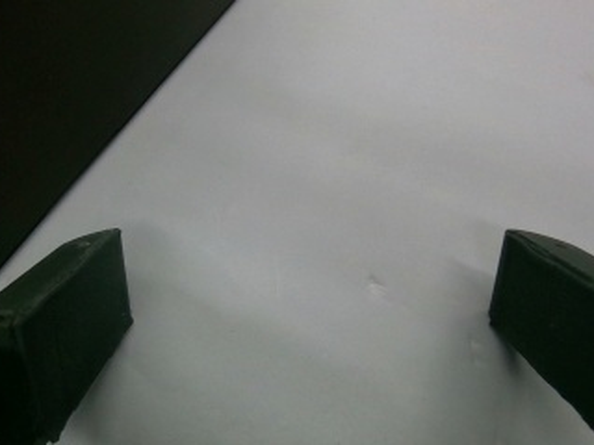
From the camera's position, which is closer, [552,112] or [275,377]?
[275,377]

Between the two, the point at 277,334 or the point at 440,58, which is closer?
the point at 277,334

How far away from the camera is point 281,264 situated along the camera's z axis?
0.11m

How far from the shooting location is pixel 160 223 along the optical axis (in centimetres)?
11.6

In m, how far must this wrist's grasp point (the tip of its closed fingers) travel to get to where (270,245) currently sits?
0.01

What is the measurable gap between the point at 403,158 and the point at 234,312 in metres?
0.07

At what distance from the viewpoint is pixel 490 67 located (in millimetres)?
145

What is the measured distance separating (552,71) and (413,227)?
0.270ft

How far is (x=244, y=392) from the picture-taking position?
0.10 metres

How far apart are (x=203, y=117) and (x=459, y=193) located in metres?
0.08

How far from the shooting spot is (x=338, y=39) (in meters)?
0.15

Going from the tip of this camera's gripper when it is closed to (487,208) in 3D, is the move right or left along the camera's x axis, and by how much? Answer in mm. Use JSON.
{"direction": "right", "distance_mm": 52}

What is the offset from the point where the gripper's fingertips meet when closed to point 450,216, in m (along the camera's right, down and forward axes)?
(0.041, -0.008, 0.005)

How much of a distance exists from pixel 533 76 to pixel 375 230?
8.4cm

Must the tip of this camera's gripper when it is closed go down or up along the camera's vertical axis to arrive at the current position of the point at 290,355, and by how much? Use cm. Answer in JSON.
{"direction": "down", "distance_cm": 2.6}

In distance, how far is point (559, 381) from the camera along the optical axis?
72mm

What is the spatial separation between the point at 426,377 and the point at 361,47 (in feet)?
0.37

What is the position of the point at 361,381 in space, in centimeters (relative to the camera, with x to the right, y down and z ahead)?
(1.5, 3.8, 9.7)

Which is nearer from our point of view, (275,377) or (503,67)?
(275,377)

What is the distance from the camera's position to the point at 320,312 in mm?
105

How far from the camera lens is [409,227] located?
116 millimetres

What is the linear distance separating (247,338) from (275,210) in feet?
0.12

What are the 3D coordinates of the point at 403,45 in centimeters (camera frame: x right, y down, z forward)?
(3.9, -6.5, 15.0)

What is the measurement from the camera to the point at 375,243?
4.47 inches

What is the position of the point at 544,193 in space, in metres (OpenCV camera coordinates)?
(0.072, -0.008, 0.121)
